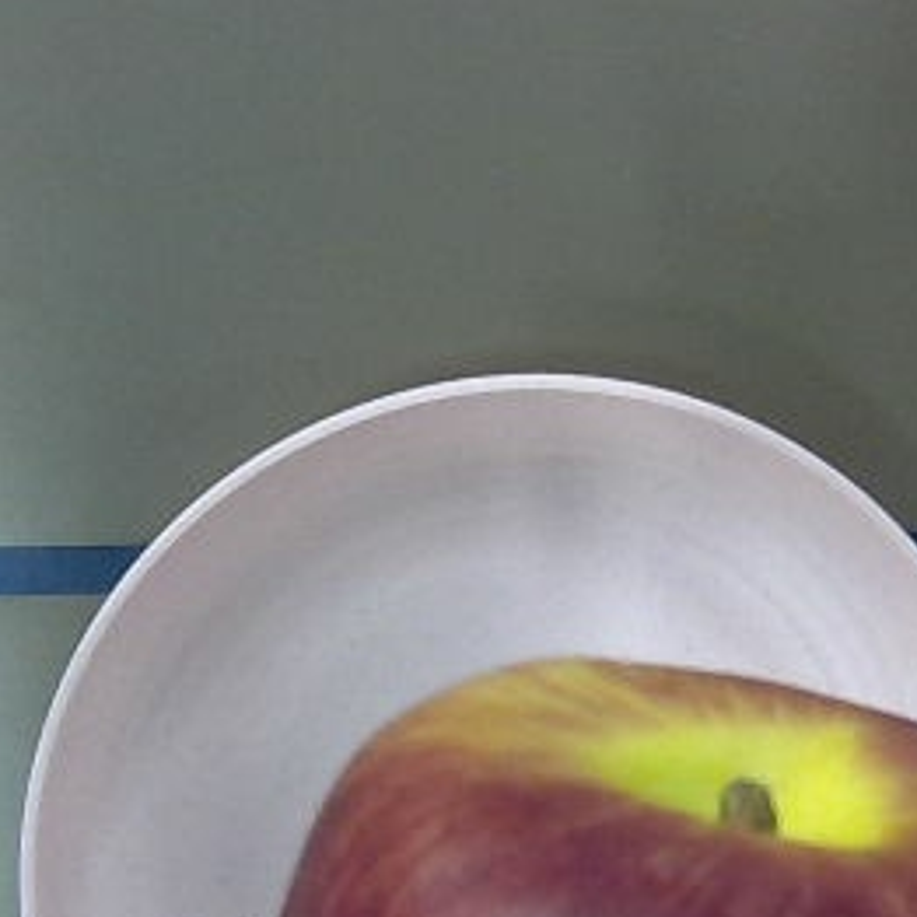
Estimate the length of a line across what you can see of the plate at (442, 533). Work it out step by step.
Actual size ≈ 17.2 cm
Opposite edges: (22, 836), (874, 504)
Apparent size = √((874 - 22)² + (836 - 504)²) = 914 px
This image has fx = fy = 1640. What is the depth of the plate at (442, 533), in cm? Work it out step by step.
Depth = focal length · actual size / apparent size = 1640 · 17.2 / 914 = 30.9 cm
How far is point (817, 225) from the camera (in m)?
0.34
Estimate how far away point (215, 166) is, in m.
0.32
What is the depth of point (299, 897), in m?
0.13
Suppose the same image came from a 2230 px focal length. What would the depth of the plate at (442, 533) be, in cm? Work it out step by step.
Depth = focal length · actual size / apparent size = 2230 · 17.2 / 914 = 42.0 cm
